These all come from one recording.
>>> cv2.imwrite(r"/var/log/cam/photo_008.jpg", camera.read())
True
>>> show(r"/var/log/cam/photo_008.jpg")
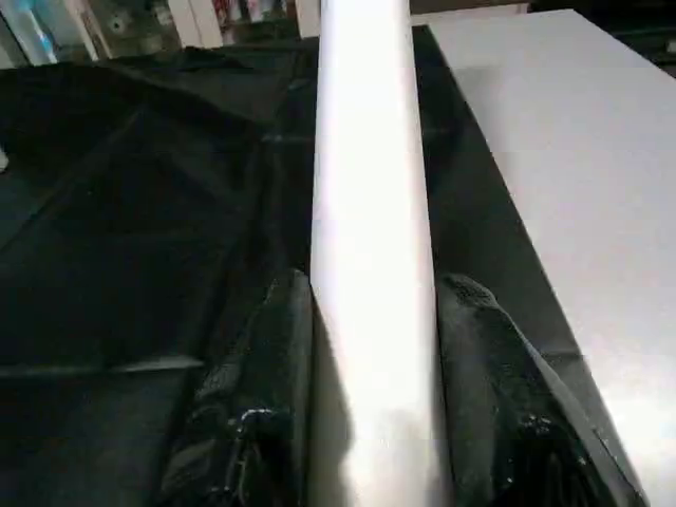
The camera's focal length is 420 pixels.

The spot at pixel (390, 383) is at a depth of 9.3 cm.
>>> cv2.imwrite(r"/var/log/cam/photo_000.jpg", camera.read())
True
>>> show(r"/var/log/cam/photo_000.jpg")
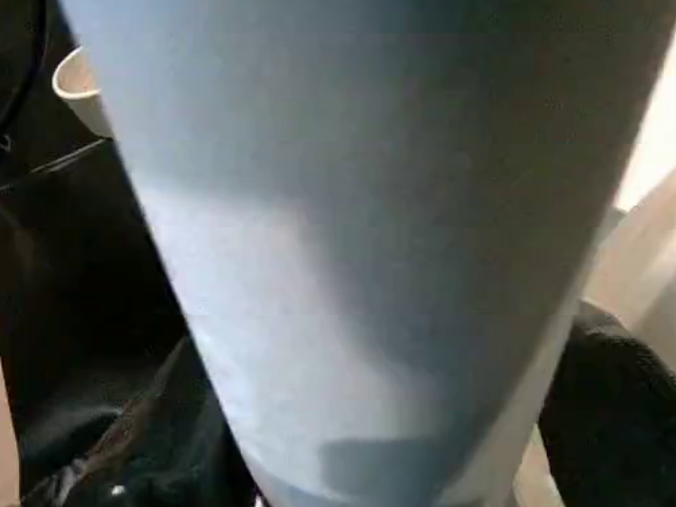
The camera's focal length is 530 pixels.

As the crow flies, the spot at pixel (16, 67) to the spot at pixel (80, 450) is 30.2 cm.
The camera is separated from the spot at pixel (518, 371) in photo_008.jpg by 7.3 cm.
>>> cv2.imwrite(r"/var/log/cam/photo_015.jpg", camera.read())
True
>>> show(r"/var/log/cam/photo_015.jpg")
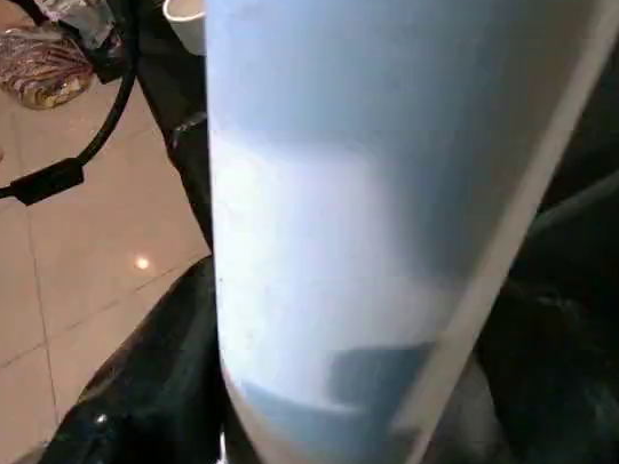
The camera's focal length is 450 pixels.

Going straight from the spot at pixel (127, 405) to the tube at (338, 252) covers 3.3 cm.
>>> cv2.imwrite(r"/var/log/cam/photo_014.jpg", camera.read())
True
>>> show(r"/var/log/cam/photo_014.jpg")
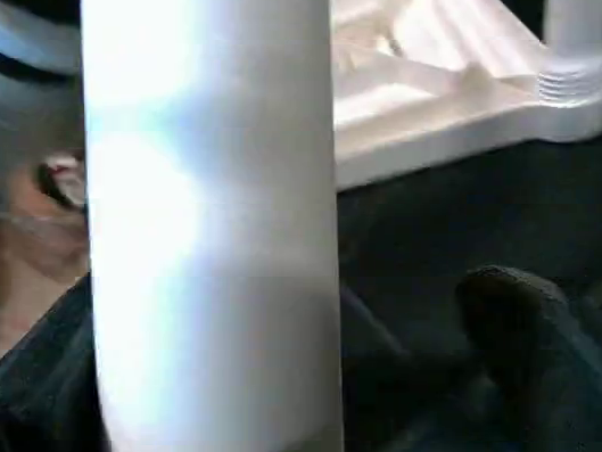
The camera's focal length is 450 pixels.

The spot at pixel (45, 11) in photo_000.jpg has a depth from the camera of 43.7 cm.
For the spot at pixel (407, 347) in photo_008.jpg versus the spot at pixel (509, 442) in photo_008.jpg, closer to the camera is the spot at pixel (509, 442) in photo_008.jpg.
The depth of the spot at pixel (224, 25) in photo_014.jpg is 6.1 cm.
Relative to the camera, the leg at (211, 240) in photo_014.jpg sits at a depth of 6.0 cm.
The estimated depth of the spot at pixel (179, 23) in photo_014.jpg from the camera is 6.1 cm.
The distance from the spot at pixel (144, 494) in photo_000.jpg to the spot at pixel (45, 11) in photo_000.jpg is 48.5 cm.
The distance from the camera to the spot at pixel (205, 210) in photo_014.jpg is 6.0 cm.
